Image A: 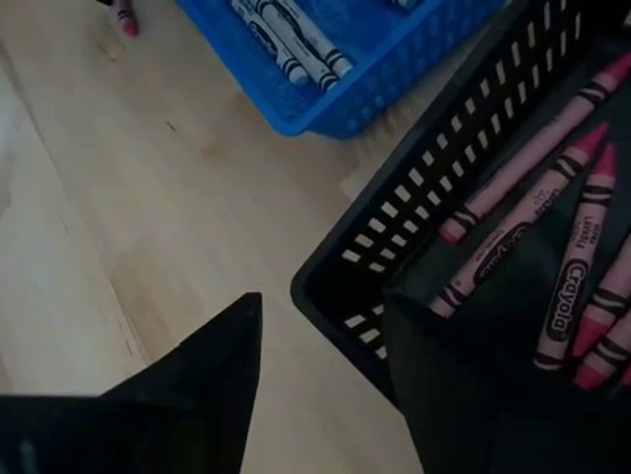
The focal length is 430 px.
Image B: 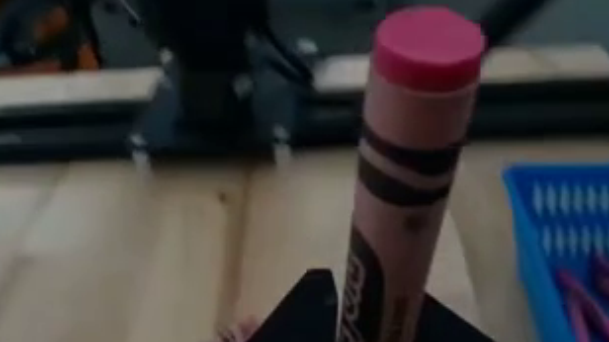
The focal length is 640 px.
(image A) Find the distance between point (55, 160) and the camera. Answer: The depth is 27.7 centimetres.
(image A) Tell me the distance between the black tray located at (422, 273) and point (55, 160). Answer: Approximately 25.1 centimetres.
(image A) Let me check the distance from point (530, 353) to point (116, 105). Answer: My estimate is 25.9 centimetres.
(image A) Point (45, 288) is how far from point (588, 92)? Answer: About 30.5 centimetres, straight-line.
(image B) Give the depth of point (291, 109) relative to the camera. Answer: Looks like 49.5 centimetres.
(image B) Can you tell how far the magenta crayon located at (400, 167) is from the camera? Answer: 5.9 centimetres or so.
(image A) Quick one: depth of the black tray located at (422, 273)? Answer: Somewhere near 17.4 centimetres.
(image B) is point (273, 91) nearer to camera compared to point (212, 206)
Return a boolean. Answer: False
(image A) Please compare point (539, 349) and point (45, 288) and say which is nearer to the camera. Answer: Point (539, 349) is closer.
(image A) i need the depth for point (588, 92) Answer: About 15.5 centimetres from the camera.
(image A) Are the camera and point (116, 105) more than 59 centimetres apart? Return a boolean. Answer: False
